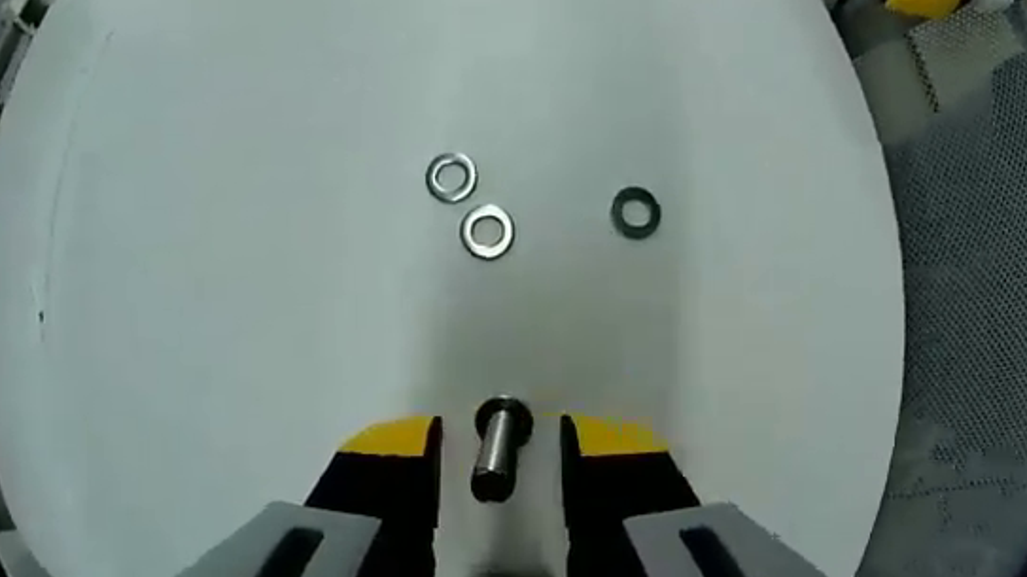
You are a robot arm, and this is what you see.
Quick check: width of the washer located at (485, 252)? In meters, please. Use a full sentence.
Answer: The washer located at (485, 252) measures 0.019 meters across.
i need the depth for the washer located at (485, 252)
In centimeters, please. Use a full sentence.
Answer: From the viewpoint of this photo, the washer located at (485, 252) is 14.4 centimeters away.
